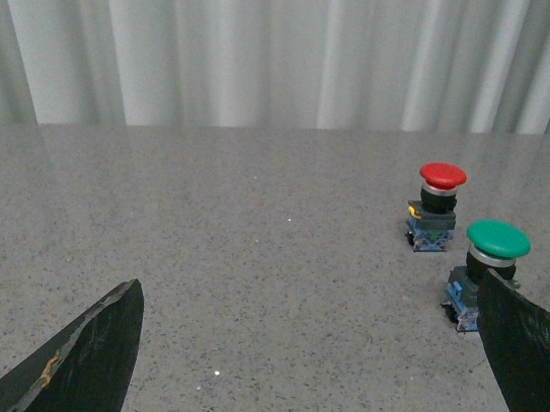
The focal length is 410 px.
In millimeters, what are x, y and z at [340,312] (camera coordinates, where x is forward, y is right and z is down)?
(305, 49, 80)

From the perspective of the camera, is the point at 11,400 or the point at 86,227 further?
the point at 86,227

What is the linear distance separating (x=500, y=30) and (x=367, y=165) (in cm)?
30.2

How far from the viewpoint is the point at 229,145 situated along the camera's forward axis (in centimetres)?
60.0

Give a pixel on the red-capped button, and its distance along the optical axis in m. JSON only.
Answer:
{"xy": [438, 206], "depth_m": 0.352}

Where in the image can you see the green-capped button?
[488, 264]

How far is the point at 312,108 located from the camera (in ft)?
2.17

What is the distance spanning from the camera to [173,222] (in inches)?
16.10

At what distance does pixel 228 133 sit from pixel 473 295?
0.46m

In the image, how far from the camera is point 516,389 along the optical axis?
0.09m

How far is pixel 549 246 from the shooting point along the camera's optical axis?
389mm

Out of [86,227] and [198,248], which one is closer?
[198,248]

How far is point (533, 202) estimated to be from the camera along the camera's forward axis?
46.4 cm

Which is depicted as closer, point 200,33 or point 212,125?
point 200,33

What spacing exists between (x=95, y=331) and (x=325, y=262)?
0.29 meters

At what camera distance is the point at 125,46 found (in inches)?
23.70

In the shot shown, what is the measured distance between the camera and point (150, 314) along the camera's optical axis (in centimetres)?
29.8

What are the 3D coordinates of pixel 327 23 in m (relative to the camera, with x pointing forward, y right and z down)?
(0.595, 0.078, -0.269)

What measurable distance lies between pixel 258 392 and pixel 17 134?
597mm
